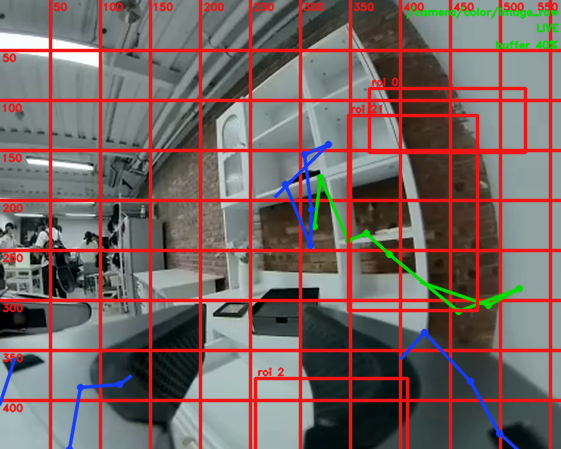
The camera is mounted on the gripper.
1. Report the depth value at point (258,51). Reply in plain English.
From the look of it, point (258,51) is 128.2cm from the camera.
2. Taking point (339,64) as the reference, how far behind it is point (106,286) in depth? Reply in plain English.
The distance from the camera to point (106,286) exceeds that to point (339,64) by 200.4cm.
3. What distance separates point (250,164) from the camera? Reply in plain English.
From where the picture was taken, point (250,164) is about 100.5cm away.
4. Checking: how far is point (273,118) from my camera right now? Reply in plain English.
From where the picture was taken, point (273,118) is about 119.9cm away.
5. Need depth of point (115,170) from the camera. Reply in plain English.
Looking through the camera, point (115,170) is about 291.6cm away.
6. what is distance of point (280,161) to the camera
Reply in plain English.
The distance from the camera to point (280,161) comes out to 117.6cm.
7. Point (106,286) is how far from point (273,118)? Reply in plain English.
Point (273,118) and point (106,286) are 412.5cm apart.
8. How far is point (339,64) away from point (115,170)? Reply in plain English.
Between point (339,64) and point (115,170), the distance is 406.7cm.
